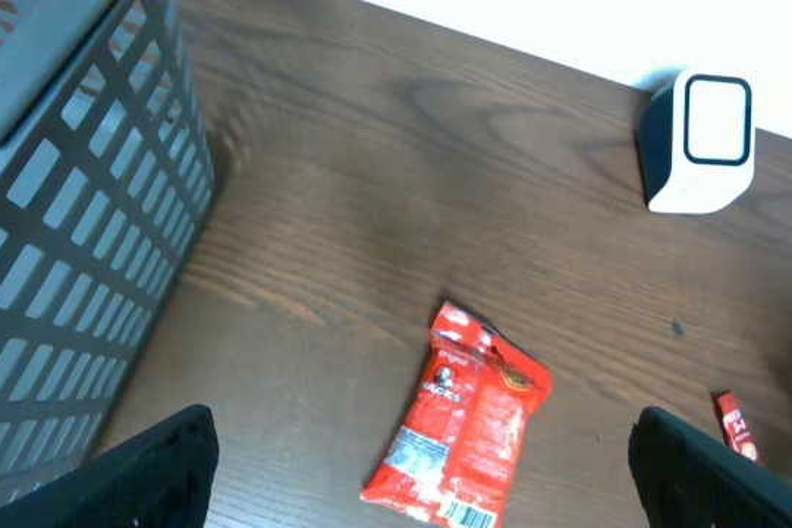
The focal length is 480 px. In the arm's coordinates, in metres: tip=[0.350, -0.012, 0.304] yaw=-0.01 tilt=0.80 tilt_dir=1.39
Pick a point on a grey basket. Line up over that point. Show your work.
Grey basket: at (82, 176)
Where the gripper would land: (348, 428)
Gap right in the image ≈ -0.131 m
Gap up in the image ≈ 0.103 m
Image right, in the arm's axes = (cos(yaw), sin(yaw)) = (cos(-0.01), sin(-0.01)) = (1.000, -0.010)
Image up, in the arm's axes = (-sin(yaw), cos(yaw)) = (0.010, 1.000)
Move = gap right · image right + gap up · image up = -0.131 · (1.000, -0.010) + 0.103 · (0.010, 1.000) = (-0.130, 0.104) m
Target = tip + move = (0.350, -0.012) + (-0.130, 0.104) = (0.220, 0.092) m
Distance to move = √((-0.130)² + 0.104²) = 0.166 m
Already lined up (within 0.02 m)? 0.166 ≥ 0.02, so no
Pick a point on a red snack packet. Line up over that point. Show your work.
Red snack packet: at (443, 475)
Where the gripper would land: (348, 428)
Gap right in the image ≈ 0.072 m
Gap up in the image ≈ -0.033 m
Image right, in the arm's axes = (cos(yaw), sin(yaw)) = (cos(-0.01), sin(-0.01)) = (1.000, -0.010)
Image up, in the arm's axes = (-sin(yaw), cos(yaw)) = (0.010, 1.000)
Move = gap right · image right + gap up · image up = 0.072 · (1.000, -0.010) + (-0.033) · (0.010, 1.000) = (0.072, -0.034) m
Target = tip + move = (0.350, -0.012) + (0.072, -0.034) = (0.422, -0.046) m
Distance to move = √(0.072² + (-0.034)²) = 0.080 m
Already lined up (within 0.02 m)? 0.080 ≥ 0.02, so no
